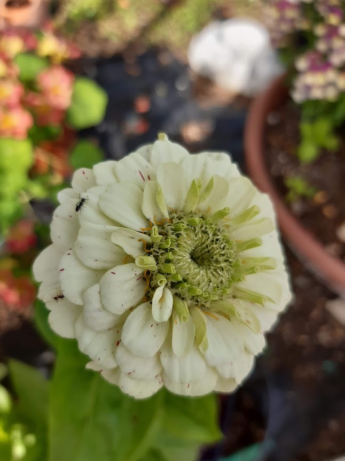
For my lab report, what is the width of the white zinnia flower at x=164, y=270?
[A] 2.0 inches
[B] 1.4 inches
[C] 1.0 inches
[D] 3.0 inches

[D]

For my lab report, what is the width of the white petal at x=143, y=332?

0.5 inches.

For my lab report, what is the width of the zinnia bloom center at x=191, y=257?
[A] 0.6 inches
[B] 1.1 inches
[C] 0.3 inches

[B]

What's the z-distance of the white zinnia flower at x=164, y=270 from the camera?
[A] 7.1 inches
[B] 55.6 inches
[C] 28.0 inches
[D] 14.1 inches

[A]

